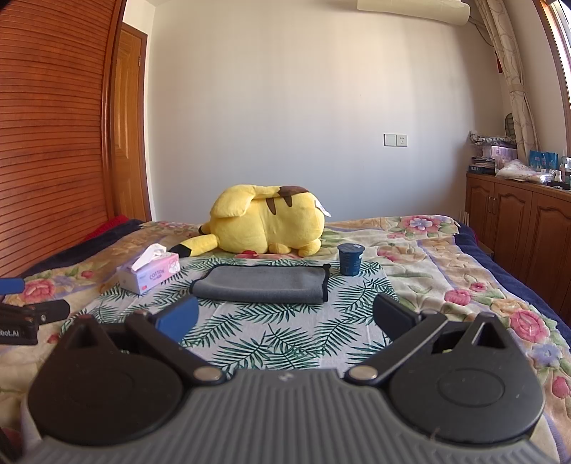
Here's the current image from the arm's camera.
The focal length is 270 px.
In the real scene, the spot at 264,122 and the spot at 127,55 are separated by 1.27 metres, point to point.
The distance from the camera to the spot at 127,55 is 1.39 metres.
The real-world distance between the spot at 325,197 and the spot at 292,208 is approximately 0.99 metres.
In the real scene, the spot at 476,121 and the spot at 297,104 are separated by 1.31 metres, point to point.
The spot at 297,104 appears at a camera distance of 1.60 metres.
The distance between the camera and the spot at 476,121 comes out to 1.41 metres.
